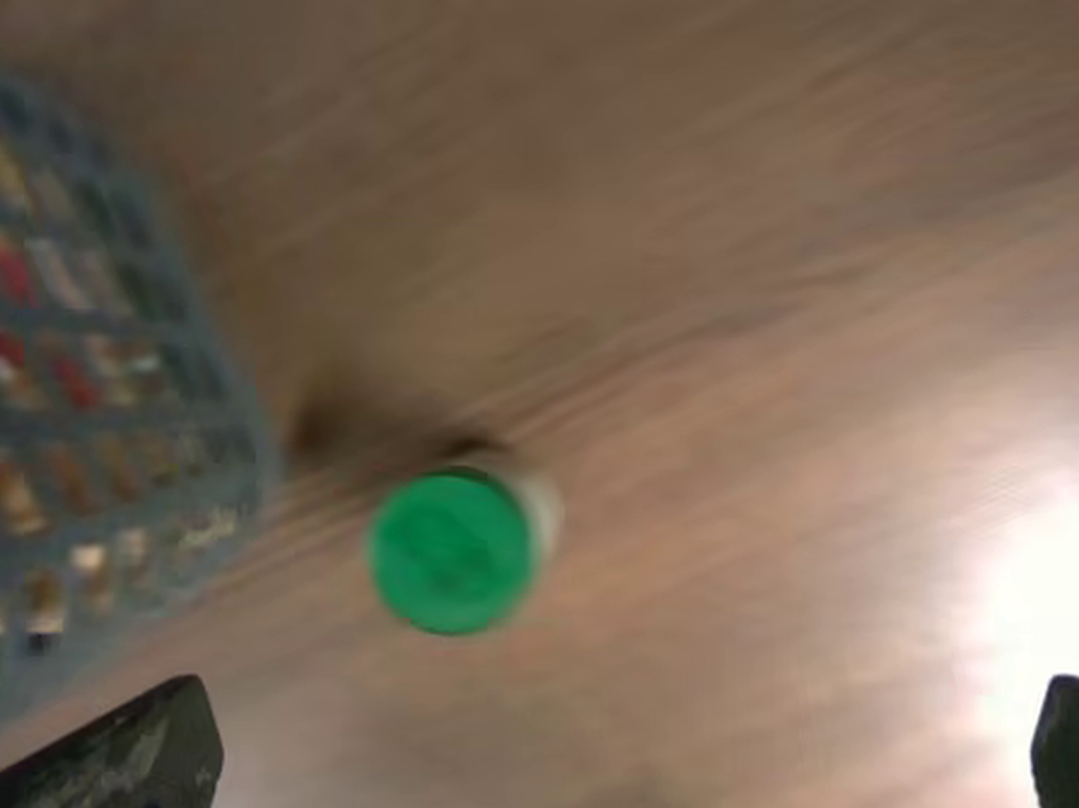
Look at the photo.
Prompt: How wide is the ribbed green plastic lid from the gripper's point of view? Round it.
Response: 6 centimeters

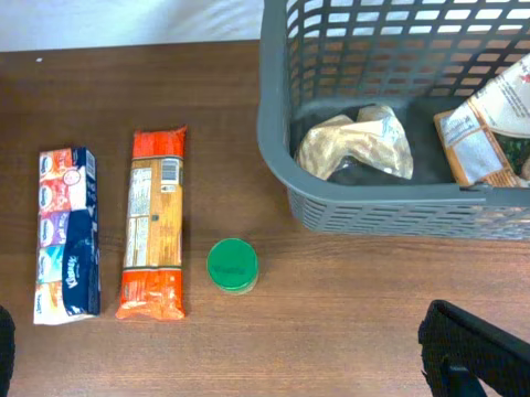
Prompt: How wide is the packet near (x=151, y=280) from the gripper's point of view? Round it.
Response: 8 centimeters

